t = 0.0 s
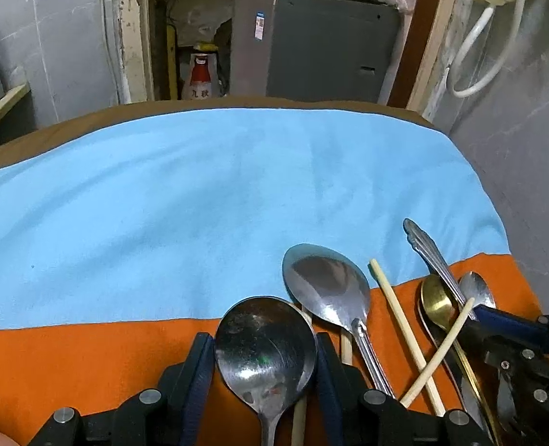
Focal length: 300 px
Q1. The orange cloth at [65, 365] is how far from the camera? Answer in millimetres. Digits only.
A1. 91

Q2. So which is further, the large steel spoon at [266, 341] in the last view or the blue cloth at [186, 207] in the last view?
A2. blue cloth

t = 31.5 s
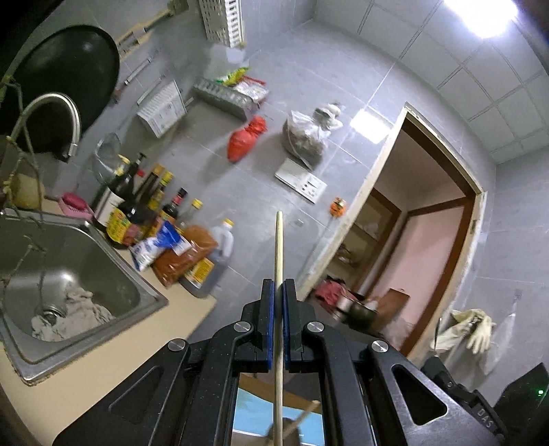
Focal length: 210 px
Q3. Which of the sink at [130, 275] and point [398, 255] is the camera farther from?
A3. point [398, 255]

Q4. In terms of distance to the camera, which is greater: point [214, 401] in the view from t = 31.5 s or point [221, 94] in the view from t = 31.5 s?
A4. point [221, 94] in the view from t = 31.5 s

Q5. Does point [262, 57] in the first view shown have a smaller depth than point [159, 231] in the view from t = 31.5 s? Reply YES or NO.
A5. NO

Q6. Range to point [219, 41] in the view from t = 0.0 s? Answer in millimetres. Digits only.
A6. 1314

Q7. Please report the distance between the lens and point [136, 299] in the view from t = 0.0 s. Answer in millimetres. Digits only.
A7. 118

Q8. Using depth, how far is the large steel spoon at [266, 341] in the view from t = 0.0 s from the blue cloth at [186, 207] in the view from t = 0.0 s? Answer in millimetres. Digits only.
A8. 84

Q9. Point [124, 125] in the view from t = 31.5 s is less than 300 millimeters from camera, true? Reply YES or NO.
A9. NO

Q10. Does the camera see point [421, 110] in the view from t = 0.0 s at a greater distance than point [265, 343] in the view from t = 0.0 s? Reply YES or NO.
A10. YES

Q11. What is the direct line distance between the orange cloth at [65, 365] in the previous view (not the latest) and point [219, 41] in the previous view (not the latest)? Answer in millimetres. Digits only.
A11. 1599

